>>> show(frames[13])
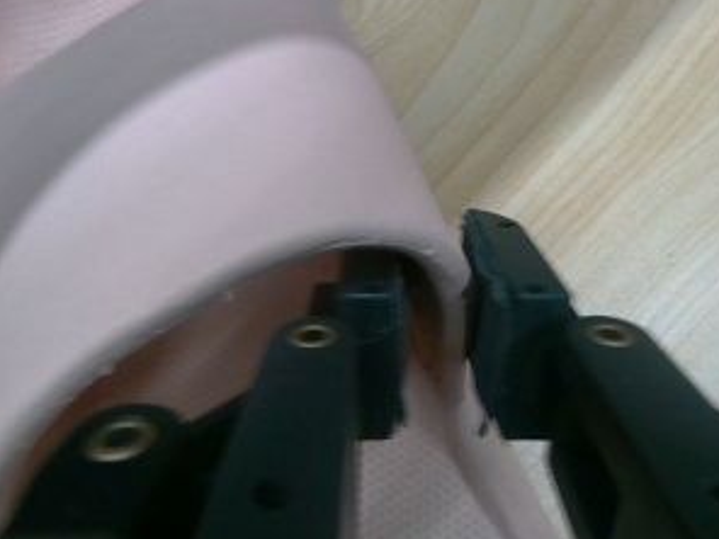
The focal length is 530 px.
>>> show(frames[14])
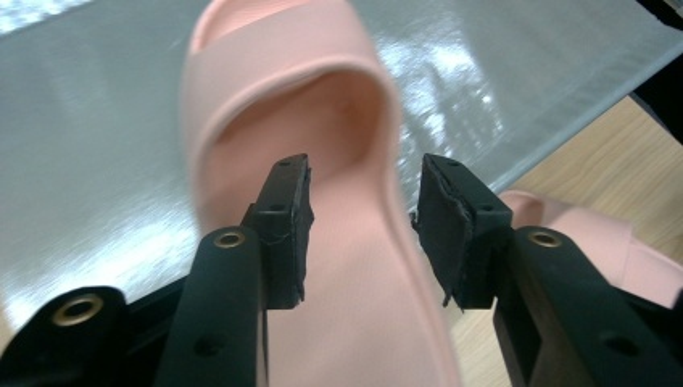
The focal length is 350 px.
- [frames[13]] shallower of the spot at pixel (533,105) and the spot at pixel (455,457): the spot at pixel (455,457)
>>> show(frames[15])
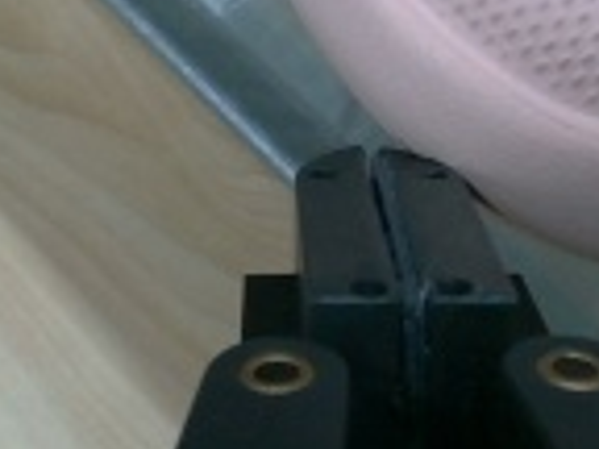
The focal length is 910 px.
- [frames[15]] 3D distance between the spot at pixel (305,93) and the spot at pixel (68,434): 14.8 cm
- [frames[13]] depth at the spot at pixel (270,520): 5.0 cm
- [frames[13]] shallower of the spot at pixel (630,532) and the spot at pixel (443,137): the spot at pixel (630,532)
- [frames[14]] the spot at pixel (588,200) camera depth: 40.7 cm
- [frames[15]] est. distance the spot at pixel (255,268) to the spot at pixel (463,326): 24.5 cm
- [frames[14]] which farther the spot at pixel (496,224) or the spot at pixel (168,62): the spot at pixel (168,62)
